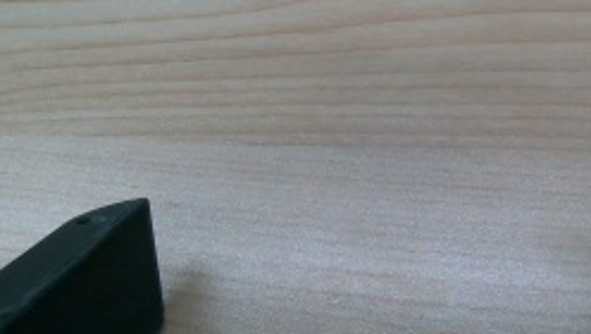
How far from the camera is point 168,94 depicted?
126 mm

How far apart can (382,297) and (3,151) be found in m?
0.089

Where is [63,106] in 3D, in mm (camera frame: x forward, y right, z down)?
(128, -52, -14)

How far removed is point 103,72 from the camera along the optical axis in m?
0.131

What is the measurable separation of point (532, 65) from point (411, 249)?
55mm

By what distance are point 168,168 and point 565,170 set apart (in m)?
0.085

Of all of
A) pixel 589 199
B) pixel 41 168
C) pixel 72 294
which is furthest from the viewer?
pixel 41 168

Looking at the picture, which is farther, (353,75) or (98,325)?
(353,75)

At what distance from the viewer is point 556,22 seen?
0.402 feet

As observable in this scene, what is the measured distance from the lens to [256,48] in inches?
5.09

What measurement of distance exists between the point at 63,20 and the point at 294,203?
0.080 meters

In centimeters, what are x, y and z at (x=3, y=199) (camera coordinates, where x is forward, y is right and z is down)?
(11.8, -6.0, 0.7)

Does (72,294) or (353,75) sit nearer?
(72,294)

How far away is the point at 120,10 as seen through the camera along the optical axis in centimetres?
14.0

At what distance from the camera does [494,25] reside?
0.124 metres

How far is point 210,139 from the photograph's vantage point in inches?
4.66

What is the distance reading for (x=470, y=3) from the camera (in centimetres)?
12.8

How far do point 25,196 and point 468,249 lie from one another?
9.3 cm

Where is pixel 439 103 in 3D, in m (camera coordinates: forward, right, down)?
(0.115, 0.033, -0.014)

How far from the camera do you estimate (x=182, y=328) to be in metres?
0.099

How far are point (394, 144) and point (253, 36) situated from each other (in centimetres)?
4.6

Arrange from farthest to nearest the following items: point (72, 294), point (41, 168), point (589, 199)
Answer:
1. point (41, 168)
2. point (589, 199)
3. point (72, 294)

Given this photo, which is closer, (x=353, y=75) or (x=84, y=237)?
(x=84, y=237)
